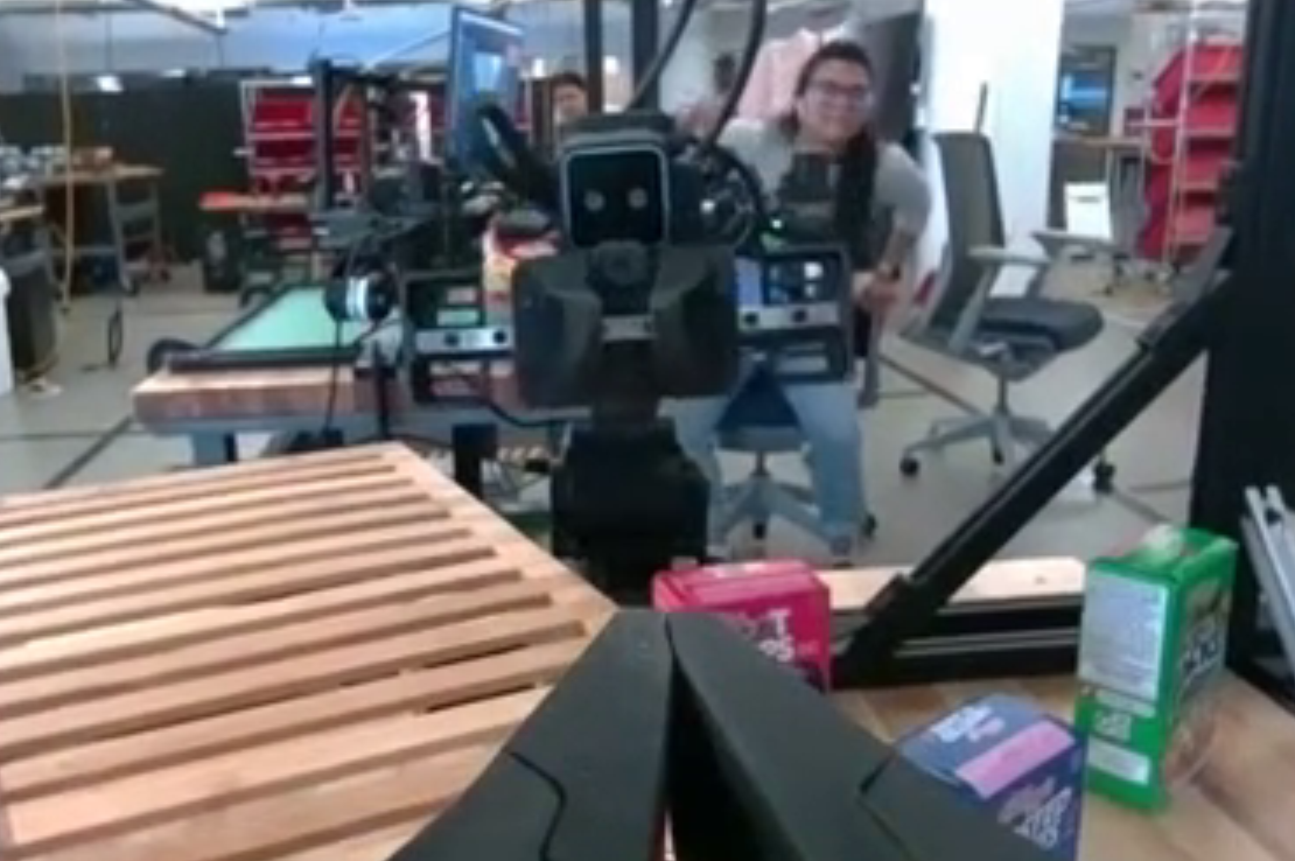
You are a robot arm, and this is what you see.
Q1. Please tell me the depth of the green cereal box located at (1160, 593) as seen from the camera. (in cm) Number only.
A1. 51.0

Q2. Do you know how wide the green cereal box located at (1160, 593) is (cm)? Number only.
A2. 6.9

Q3. longest dimension the green cereal box located at (1160, 593)
(in cm) Number only.
A3. 13.5

Q4. Along the viewing direction, how far away is the small blue cardboard cereal box located at (1002, 754) (cm)? Number only.
A4. 36.5

